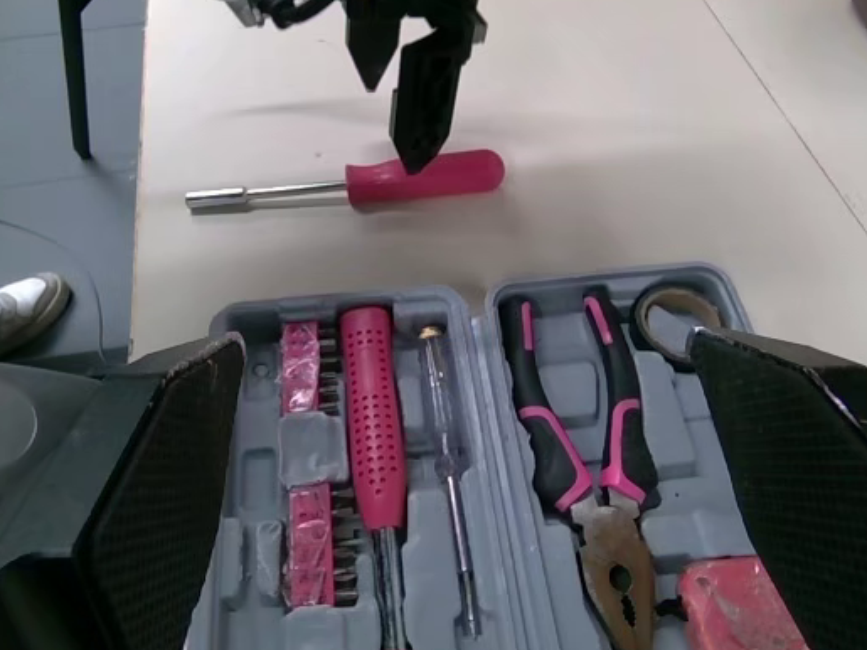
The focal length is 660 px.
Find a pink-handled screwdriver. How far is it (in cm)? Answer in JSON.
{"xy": [453, 172], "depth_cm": 35.5}
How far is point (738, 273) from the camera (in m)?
0.334
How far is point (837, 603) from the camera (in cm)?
6.8
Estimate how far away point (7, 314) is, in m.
1.049
